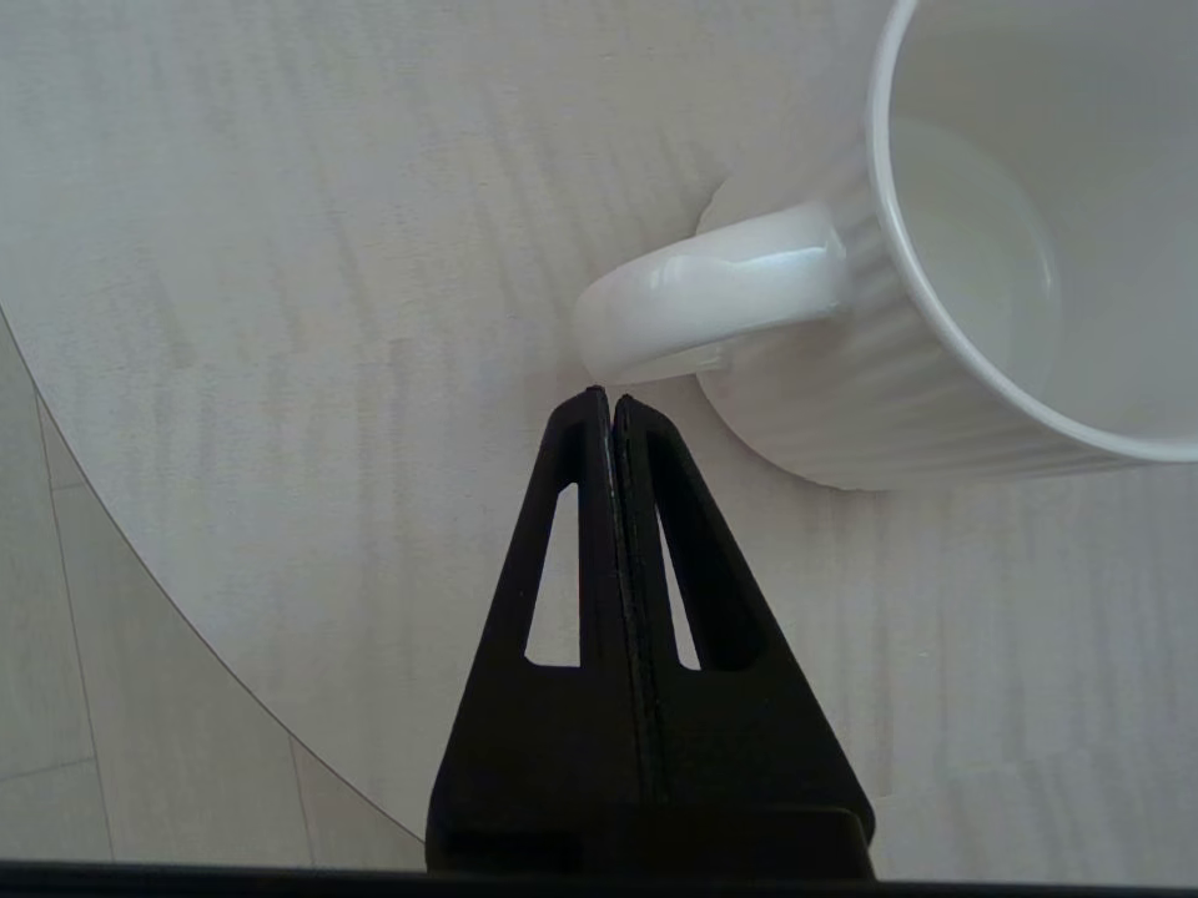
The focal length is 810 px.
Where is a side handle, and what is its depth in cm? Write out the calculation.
Location: (710, 293)
Edge pixels: (689, 237), (728, 341)
Apparent span = sqrt((728 - 689)^2 + (341 - 237)^2) = 111 px
Physical span: about 1.7 cm
Depth = focal length * physical span / apparent span = 810 * 1.7 / 111 = 12.4 cm
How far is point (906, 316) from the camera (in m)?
0.115
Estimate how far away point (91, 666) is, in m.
0.863
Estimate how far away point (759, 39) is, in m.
0.218
